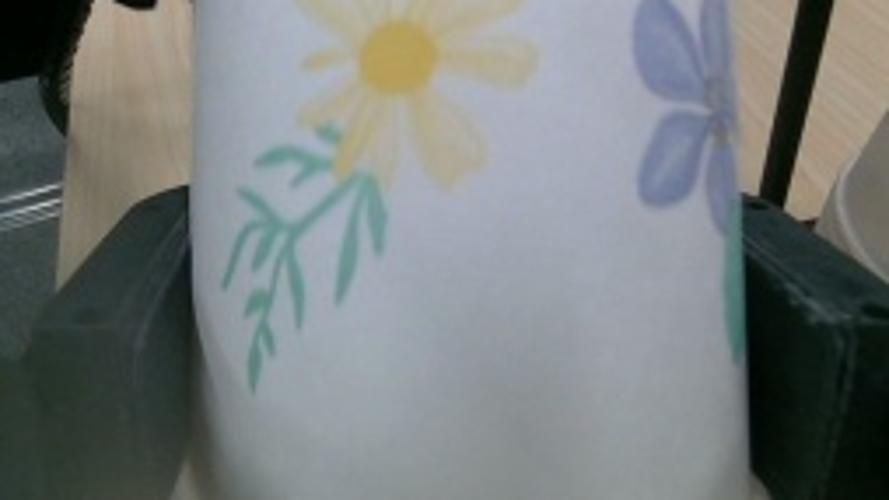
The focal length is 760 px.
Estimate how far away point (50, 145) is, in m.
1.515
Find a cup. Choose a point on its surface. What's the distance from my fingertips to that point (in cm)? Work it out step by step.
Where the fingertips would meet: pixel (439, 246), depth ≈ 11.2 cm
Cup: pixel (470, 442), depth ≈ 5.3 cm
Forward = object depth - fingertip depth = 5.3 - 11.2 = -5.9 cm
Right of the fingertips ≈ -0.3 cm
Down from the fingertips ≈ 0.9 cm
Total distance = sqrt(forward^2 + right^2 + down^2) = sqrt((-5.9)^2 + (-0.3)^2 + 0.9^2) = 6.0 cm
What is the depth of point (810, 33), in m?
0.155
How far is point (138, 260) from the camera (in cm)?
7.0
